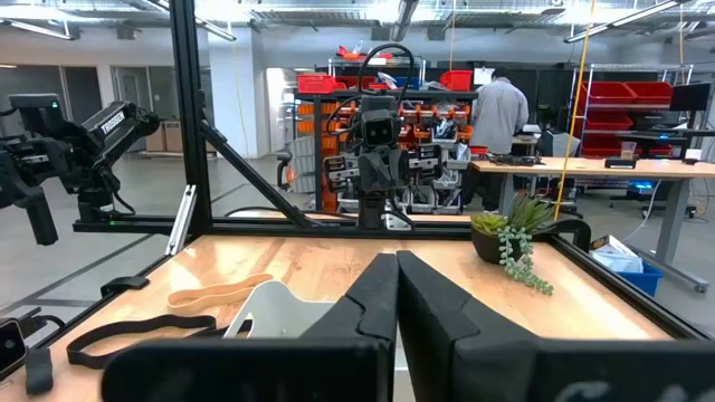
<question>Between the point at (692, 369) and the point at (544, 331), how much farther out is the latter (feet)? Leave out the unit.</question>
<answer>1.3</answer>
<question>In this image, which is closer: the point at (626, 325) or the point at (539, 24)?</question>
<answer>point at (626, 325)</answer>
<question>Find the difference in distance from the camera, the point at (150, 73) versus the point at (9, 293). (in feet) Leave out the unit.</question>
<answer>8.5</answer>
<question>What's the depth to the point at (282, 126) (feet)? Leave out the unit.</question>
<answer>17.1</answer>
